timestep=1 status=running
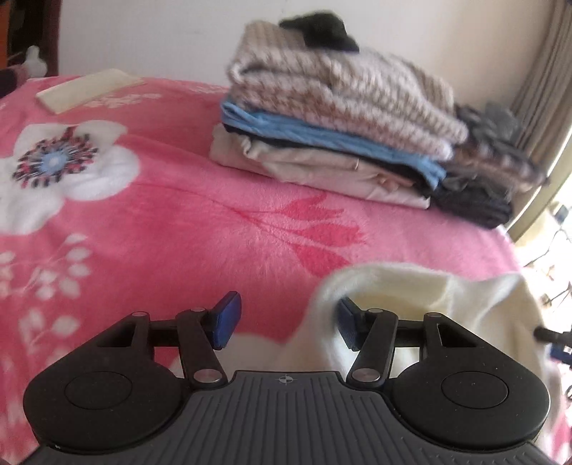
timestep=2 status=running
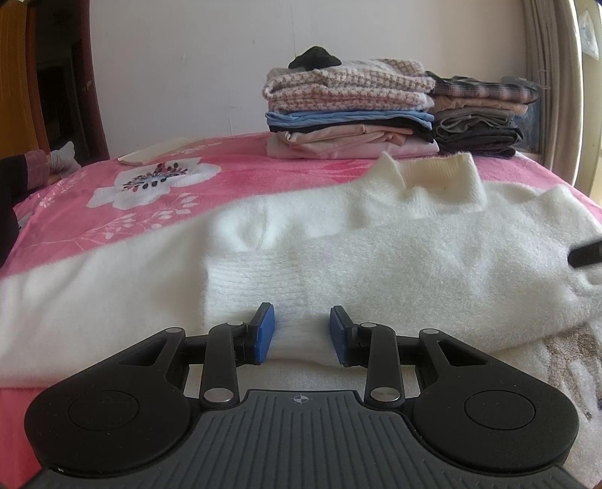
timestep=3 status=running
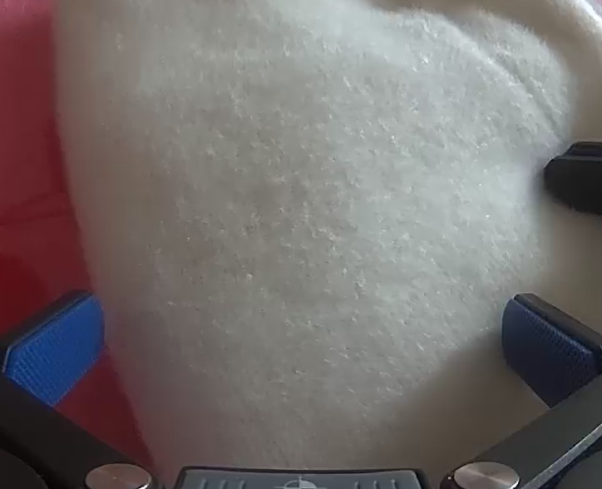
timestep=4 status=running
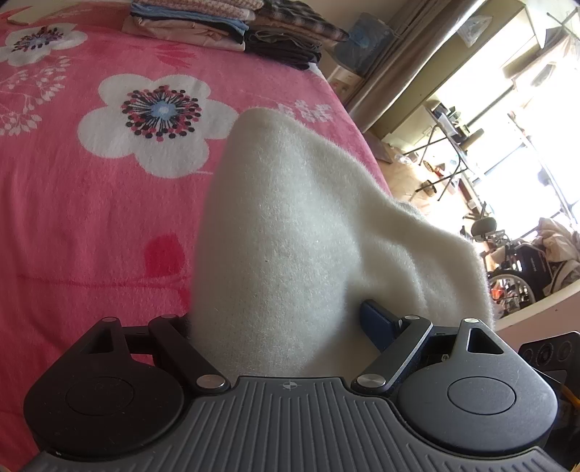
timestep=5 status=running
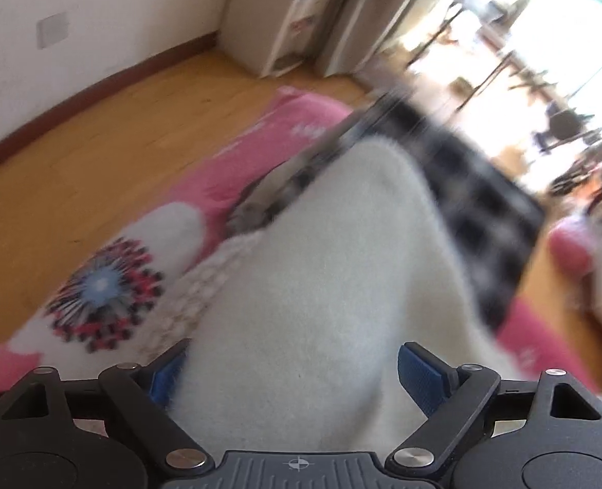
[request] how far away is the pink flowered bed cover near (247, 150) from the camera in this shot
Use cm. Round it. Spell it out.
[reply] Forty-six centimetres
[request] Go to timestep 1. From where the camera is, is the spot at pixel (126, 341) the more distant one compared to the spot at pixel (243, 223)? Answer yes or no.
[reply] No
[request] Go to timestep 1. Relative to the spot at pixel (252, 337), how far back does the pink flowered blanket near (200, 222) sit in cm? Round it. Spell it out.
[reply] Five centimetres
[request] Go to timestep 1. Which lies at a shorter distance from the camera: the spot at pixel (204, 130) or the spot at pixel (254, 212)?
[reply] The spot at pixel (254, 212)
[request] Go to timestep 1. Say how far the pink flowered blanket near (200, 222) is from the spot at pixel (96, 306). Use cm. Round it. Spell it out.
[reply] Twelve centimetres
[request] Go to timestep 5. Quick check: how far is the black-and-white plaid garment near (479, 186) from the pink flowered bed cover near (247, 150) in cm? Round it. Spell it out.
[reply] Twenty-seven centimetres
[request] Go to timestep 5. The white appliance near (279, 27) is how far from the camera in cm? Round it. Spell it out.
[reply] One hundred thirteen centimetres
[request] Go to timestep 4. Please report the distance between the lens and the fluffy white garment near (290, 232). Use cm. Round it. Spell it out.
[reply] Thirteen centimetres
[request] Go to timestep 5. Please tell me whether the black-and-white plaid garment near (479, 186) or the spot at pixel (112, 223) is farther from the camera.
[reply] The spot at pixel (112, 223)
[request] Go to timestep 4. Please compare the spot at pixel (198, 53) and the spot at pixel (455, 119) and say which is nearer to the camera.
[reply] The spot at pixel (198, 53)
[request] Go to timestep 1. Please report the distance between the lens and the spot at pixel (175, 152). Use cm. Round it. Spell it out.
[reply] Twenty-nine centimetres
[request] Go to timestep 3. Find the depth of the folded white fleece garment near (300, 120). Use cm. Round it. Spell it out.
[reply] Eighteen centimetres
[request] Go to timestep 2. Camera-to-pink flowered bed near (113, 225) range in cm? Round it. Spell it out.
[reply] Thirty centimetres
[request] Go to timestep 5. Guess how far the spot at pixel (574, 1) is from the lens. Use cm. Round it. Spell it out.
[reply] One hundred eighty-one centimetres
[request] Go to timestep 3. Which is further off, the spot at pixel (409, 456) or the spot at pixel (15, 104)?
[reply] The spot at pixel (15, 104)
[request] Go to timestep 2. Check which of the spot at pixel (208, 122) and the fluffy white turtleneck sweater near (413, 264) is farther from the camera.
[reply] The spot at pixel (208, 122)
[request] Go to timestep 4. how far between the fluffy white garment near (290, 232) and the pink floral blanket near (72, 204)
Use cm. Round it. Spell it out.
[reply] Twenty-four centimetres
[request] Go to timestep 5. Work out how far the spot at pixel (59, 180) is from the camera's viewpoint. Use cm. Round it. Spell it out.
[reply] Eighty-five centimetres
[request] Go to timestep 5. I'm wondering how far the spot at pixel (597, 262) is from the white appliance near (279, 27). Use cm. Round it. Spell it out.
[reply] One hundred sixty-eight centimetres
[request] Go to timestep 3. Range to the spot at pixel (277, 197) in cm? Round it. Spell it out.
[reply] Seventeen centimetres
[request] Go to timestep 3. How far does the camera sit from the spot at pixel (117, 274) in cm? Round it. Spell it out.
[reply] Sixteen centimetres
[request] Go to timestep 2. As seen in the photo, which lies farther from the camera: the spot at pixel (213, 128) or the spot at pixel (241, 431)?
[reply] The spot at pixel (213, 128)
